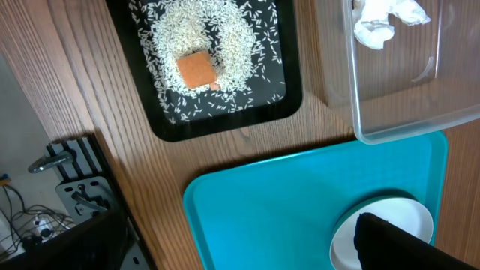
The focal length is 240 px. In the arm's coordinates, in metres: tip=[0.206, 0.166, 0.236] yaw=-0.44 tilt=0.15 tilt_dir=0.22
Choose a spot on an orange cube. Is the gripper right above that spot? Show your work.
Orange cube: pixel (197, 71)
Going straight down, the gripper lands at: (219, 95)
Error right in the picture ≈ -0.025 m
Error up in the picture ≈ 0.034 m
Picture right, in the arm's axes = (cos(yaw), sin(yaw)) = (cos(-0.44), sin(-0.44)) = (0.905, -0.426)
Picture up, in the arm's axes = (-sin(yaw), cos(yaw)) = (0.426, 0.905)
Move = error right * picture right + error up * picture up = -0.025 * (0.905, -0.426) + 0.034 * (0.426, 0.905) = (-0.008, 0.041) m
New position = tip + move = (0.206, 0.166) + (-0.008, 0.041) = (0.198, 0.207) m
Length of the move = sqrt((-0.008)^2 + 0.041^2) = 0.042 m
Lined up (within 0.02 m)? 0.042 >= 0.02, so no
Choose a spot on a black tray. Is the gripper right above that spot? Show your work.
Black tray: pixel (178, 131)
Going straight down, the gripper lands at: (219, 95)
Error right in the picture ≈ -0.054 m
Error up in the picture ≈ -0.047 m
Picture right, in the arm's axes = (cos(yaw), sin(yaw)) = (cos(-0.44), sin(-0.44)) = (0.905, -0.426)
Picture up, in the arm's axes = (-sin(yaw), cos(yaw)) = (0.426, 0.905)
Move = error right * picture right + error up * picture up = -0.054 * (0.905, -0.426) + (-0.047) * (0.426, 0.905) = (-0.069, -0.020) m
New position = tip + move = (0.206, 0.166) + (-0.069, -0.020) = (0.137, 0.146) m
Length of the move = sqrt((-0.069)^2 + (-0.020)^2) = 0.072 m
Lined up (within 0.02 m)? 0.072 >= 0.02, so no
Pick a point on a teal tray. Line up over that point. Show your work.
Teal tray: pixel (265, 206)
Going straight down, the gripper lands at: (219, 95)
Error right in the picture ≈ 0.072 m
Error up in the picture ≈ -0.182 m
Picture right, in the arm's axes = (cos(yaw), sin(yaw)) = (cos(-0.44), sin(-0.44)) = (0.905, -0.426)
Picture up, in the arm's axes = (-sin(yaw), cos(yaw)) = (0.426, 0.905)
Move = error right * picture right + error up * picture up = 0.072 * (0.905, -0.426) + (-0.182) * (0.426, 0.905) = (-0.012, -0.195) m
New position = tip + move = (0.206, 0.166) + (-0.012, -0.195) = (0.194, -0.029) m
Length of the move = sqrt((-0.012)^2 + (-0.195)^2) = 0.195 m
Lined up before moving (within 0.02 m)? 0.195 >= 0.02, so no
